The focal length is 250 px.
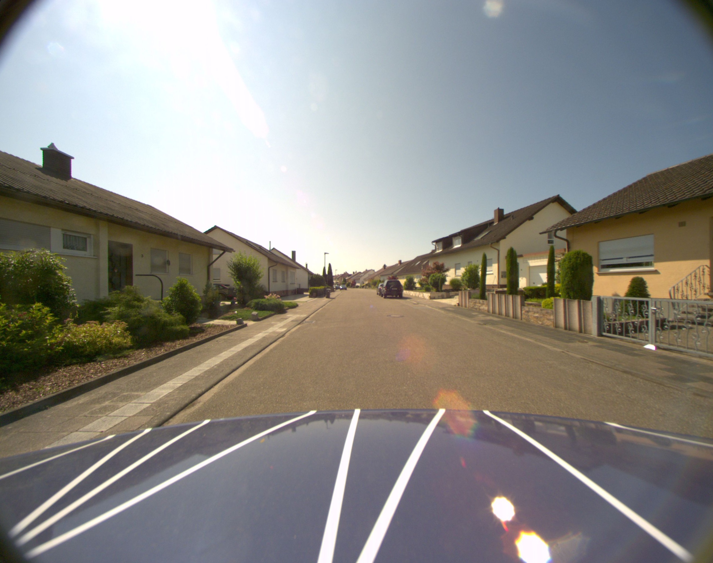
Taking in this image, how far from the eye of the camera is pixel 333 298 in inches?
1020

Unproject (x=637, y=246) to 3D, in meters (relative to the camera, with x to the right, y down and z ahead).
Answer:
(10.48, -1.41, 9.40)

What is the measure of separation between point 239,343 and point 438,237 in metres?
28.6

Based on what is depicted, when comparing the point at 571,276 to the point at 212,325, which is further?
the point at 212,325

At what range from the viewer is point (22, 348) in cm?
390

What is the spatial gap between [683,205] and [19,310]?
1756cm

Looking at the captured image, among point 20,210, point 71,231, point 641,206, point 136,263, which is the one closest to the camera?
point 20,210

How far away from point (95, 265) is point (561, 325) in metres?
15.2

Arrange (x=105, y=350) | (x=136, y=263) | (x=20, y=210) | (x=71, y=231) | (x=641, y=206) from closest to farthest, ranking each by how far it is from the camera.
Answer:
(x=105, y=350), (x=20, y=210), (x=71, y=231), (x=641, y=206), (x=136, y=263)

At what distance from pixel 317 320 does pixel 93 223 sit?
8428mm

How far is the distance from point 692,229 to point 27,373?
16623mm

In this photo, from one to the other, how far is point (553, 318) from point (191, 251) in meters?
17.0

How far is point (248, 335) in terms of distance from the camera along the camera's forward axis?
323 inches

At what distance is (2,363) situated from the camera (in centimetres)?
368

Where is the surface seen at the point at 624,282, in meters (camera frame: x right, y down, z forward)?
(10.40, -0.08, 9.79)

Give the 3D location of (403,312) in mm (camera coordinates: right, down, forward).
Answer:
(2383, 1444, 13011)

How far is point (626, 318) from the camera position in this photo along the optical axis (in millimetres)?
7264

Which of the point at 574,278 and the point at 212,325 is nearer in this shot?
the point at 574,278

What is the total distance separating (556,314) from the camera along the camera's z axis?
7.80 meters

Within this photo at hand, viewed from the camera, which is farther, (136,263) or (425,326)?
(136,263)

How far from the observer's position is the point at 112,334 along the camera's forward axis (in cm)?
532

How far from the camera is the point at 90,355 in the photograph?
15.1 ft

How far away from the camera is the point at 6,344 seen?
3.71 meters
